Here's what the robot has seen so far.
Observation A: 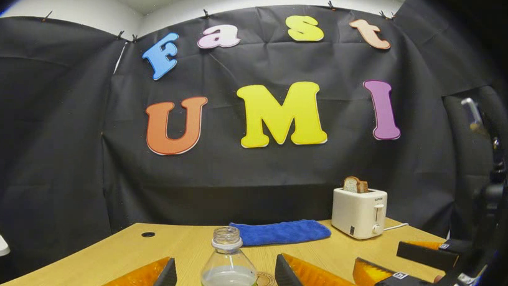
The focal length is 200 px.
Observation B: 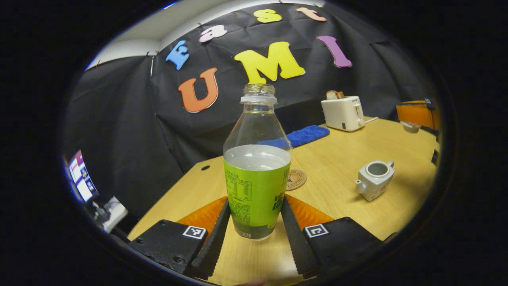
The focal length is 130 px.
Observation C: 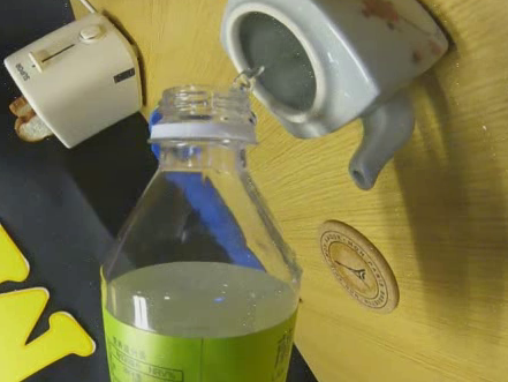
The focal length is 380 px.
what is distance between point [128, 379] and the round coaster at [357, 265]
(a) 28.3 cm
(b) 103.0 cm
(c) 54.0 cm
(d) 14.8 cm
a
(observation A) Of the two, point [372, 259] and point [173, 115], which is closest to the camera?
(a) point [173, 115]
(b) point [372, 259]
b
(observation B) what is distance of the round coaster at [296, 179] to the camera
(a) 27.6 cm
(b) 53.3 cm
a
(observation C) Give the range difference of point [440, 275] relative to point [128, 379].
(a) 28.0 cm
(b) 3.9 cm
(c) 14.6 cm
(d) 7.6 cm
c
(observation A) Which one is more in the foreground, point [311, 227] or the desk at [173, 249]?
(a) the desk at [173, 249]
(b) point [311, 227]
a
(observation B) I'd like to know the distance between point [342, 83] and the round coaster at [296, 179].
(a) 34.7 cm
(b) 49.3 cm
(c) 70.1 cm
c
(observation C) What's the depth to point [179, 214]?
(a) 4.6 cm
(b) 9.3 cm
b
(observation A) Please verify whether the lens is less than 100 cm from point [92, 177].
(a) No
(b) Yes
b
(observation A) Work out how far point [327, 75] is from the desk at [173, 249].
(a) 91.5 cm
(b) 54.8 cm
a
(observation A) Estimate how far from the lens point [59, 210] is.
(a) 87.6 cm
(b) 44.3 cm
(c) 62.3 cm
b
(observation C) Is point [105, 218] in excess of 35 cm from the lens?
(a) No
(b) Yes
b
